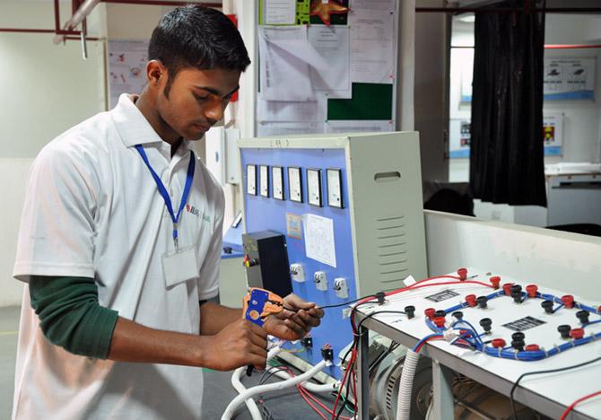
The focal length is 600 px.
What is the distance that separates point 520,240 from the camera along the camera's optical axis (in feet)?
6.16

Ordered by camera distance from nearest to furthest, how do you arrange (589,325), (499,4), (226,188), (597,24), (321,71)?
(589,325) → (321,71) → (226,188) → (499,4) → (597,24)

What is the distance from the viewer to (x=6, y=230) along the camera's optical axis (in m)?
4.39

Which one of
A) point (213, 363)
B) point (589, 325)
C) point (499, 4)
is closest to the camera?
point (213, 363)

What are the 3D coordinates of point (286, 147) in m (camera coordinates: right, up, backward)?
(-0.06, 0.25, -2.44)

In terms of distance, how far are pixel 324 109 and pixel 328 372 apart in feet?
4.15

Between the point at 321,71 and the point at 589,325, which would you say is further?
the point at 321,71

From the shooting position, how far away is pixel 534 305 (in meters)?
1.44

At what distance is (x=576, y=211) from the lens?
197 inches

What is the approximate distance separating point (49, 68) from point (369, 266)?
6.13 metres

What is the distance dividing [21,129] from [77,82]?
85 centimetres

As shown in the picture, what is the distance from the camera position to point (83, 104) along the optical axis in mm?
7137

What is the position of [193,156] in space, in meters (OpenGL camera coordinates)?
(-0.22, 0.11, -1.26)

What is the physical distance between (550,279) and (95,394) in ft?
4.33

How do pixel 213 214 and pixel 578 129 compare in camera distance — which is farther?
pixel 578 129

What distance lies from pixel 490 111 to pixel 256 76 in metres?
2.03

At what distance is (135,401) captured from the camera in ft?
3.68

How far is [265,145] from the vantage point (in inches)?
102

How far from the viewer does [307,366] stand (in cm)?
257

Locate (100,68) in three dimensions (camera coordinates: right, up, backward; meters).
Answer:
(-1.96, 1.38, -5.89)

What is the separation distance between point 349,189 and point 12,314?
3155 millimetres

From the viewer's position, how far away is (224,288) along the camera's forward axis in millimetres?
3064

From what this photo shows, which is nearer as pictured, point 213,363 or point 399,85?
point 213,363
